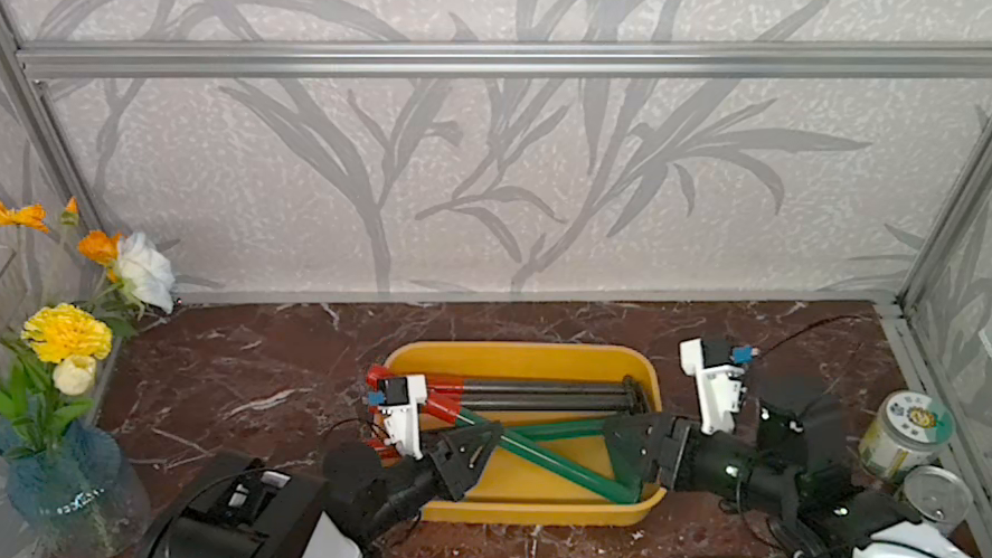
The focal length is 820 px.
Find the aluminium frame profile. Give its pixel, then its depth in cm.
(43, 62), 95.0 cm
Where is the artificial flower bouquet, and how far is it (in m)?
(69, 330), 0.772 m
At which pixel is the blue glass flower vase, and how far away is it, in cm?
(74, 492), 88.4 cm
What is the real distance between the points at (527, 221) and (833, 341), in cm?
47.6
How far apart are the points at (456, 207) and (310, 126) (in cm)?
22.8
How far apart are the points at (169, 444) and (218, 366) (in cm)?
13.9
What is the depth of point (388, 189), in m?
1.14
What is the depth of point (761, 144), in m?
1.09
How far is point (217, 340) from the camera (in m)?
1.19
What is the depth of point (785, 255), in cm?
123.4
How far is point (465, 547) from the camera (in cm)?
97.8
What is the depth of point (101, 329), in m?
0.79
